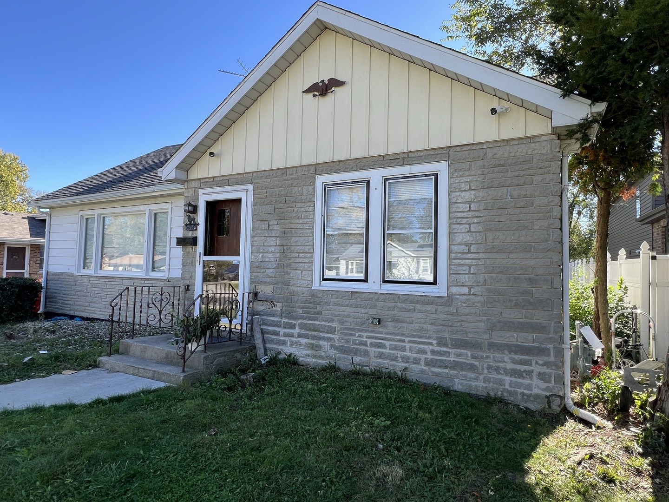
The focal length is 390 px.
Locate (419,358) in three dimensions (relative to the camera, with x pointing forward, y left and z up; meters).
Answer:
(4.75, -1.02, -1.30)

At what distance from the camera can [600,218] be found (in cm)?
645

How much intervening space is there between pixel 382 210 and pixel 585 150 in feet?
10.1

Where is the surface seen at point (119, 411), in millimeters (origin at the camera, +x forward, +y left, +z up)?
(3854, 2104, -1564)

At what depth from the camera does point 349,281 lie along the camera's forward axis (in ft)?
17.5

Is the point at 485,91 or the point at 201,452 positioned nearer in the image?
the point at 201,452

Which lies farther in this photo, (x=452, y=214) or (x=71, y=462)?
(x=452, y=214)

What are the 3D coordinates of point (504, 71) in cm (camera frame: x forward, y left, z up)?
(418, -180, 190)

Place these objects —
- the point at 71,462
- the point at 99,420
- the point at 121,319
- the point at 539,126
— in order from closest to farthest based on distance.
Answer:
1. the point at 71,462
2. the point at 99,420
3. the point at 539,126
4. the point at 121,319

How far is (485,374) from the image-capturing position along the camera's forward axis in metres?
4.36

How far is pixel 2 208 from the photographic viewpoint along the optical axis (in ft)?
100

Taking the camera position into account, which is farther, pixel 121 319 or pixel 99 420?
pixel 121 319

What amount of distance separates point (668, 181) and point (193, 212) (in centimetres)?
633

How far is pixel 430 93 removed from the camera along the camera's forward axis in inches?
191

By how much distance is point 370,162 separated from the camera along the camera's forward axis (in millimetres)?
5230

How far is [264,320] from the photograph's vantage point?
5.91 m

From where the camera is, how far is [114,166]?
11.6 m

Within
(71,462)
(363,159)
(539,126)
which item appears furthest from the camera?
(363,159)

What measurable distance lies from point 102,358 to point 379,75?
5475mm

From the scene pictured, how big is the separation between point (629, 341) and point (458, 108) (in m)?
5.10

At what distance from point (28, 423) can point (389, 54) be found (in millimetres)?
5632

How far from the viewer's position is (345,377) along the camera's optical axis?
4895 millimetres

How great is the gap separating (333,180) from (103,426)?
383 centimetres
